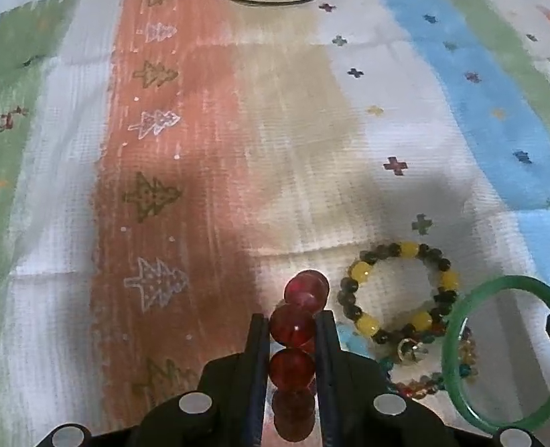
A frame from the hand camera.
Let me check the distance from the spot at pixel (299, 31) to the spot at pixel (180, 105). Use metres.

Approx. 0.159 metres

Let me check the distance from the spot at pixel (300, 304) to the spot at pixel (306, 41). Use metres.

Approx. 0.337 metres

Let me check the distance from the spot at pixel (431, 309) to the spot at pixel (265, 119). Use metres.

Approx. 0.195 metres

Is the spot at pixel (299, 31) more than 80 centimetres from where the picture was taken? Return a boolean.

False

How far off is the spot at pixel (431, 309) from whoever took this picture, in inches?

Approx. 10.2 inches

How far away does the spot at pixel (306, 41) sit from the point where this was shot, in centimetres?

Approx. 38.8 centimetres

